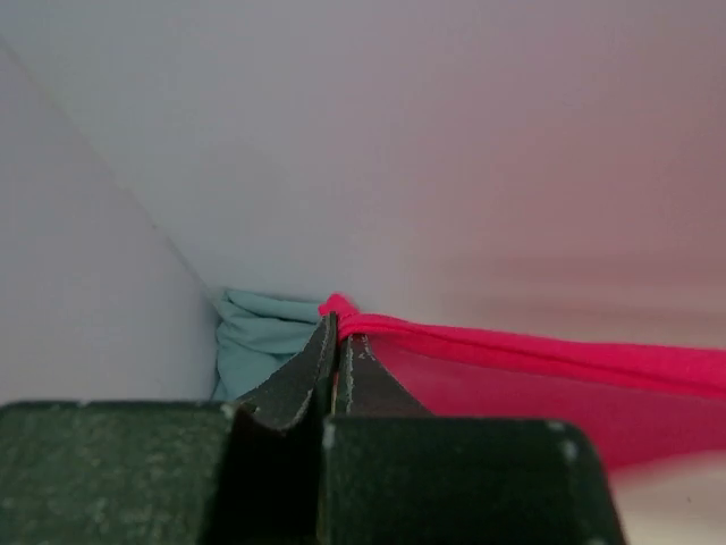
In this image, the depth of the surface at (188,236) is roughly 40.6 cm.
Comparing the surface at (178,110) with the surface at (150,18), the object at greater depth is the surface at (178,110).
The range from the camera to the surface at (178,315) is 44.1 cm.
Seen from the camera, the surface at (53,159) lies at a depth of 28.3 cm.
The range from the camera to the surface at (522,109) is 25.6 cm.
